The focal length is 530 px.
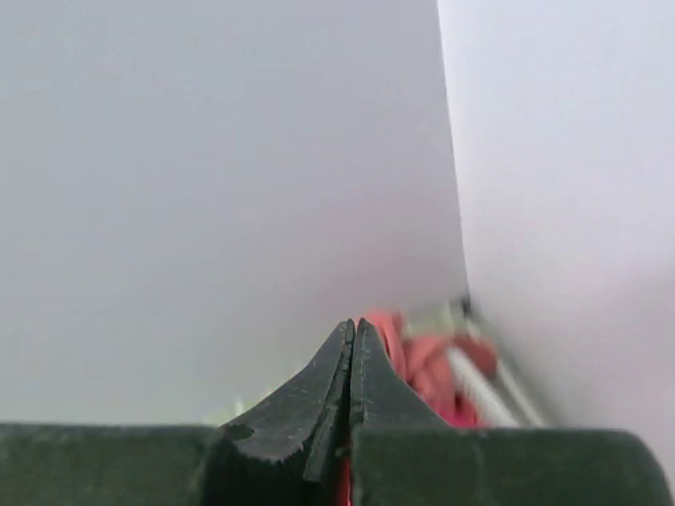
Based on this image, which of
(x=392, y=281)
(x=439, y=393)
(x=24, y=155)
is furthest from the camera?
(x=392, y=281)

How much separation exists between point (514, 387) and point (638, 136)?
15.81 inches

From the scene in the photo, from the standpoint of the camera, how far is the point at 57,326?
1.798 ft

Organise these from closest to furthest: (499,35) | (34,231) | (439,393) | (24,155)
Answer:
(499,35) → (24,155) → (34,231) → (439,393)

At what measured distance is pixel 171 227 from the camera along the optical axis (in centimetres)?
51.8

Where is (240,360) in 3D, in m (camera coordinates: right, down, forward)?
(-0.123, 0.138, 0.682)

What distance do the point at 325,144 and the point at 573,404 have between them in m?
0.39

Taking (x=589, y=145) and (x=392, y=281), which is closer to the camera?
(x=589, y=145)

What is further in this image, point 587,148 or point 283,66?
point 283,66

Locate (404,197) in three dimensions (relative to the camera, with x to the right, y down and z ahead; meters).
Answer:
(0.076, -0.062, 0.596)

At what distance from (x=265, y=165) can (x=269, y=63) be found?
9.8 cm

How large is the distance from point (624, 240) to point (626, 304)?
5.8 centimetres

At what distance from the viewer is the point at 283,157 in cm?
51.0

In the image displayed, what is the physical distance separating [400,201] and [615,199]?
0.29 metres

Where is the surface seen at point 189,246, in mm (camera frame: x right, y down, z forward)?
(-147, -6, 540)

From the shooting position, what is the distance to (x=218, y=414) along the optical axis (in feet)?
2.41

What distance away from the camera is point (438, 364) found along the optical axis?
0.57 m

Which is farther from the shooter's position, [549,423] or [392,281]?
[392,281]

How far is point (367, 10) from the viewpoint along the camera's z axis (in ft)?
1.46

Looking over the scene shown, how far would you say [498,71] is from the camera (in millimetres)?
410

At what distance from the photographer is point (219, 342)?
2.123 ft

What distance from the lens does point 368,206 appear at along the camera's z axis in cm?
58.8

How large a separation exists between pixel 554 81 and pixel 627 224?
0.352 feet
